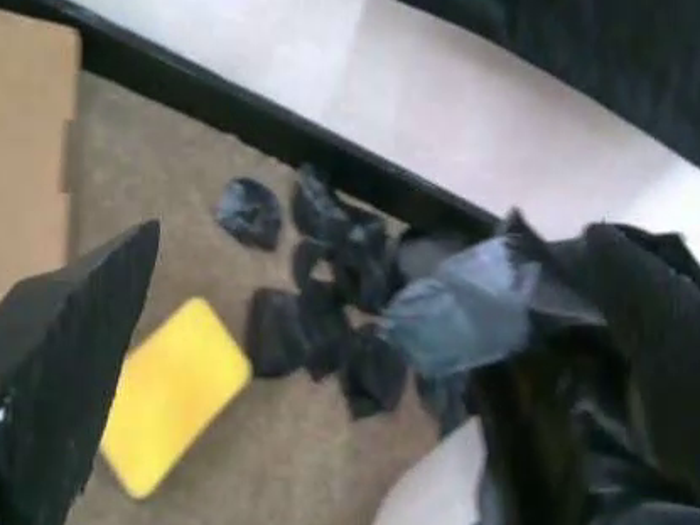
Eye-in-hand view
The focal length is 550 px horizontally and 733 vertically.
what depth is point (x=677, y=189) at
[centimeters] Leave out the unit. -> 53.0
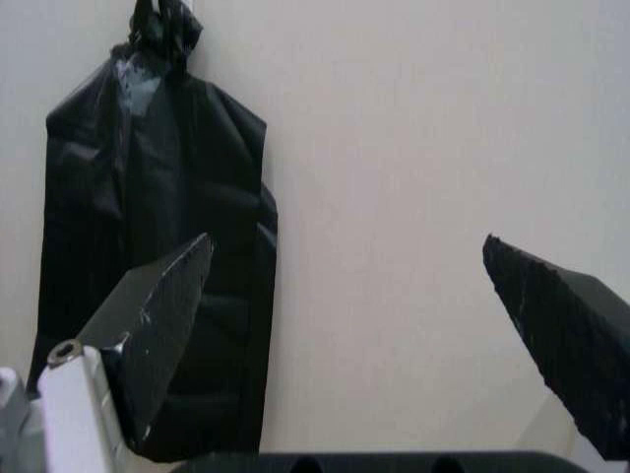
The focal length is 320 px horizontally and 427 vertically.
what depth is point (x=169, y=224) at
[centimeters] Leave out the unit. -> 37.3
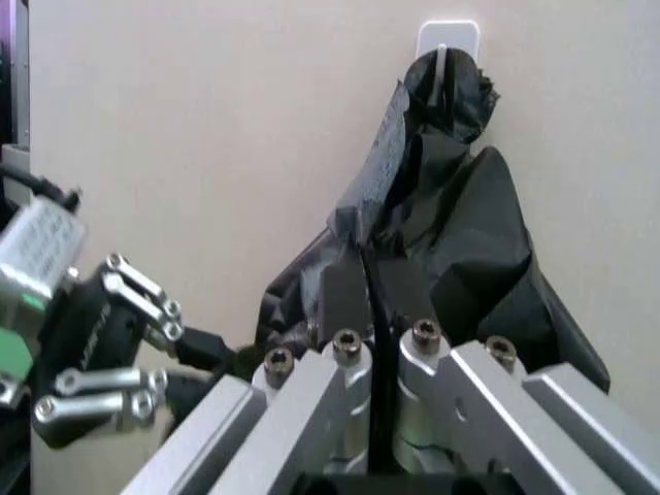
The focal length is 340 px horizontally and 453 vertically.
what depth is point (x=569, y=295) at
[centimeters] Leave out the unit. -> 26.9
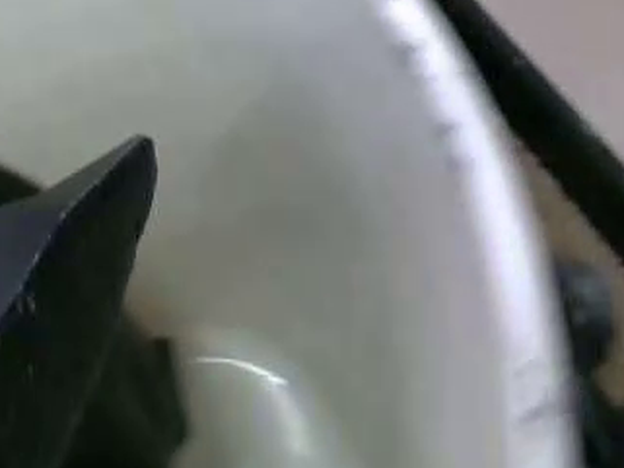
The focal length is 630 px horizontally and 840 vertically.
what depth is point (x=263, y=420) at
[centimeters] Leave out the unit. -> 29.4
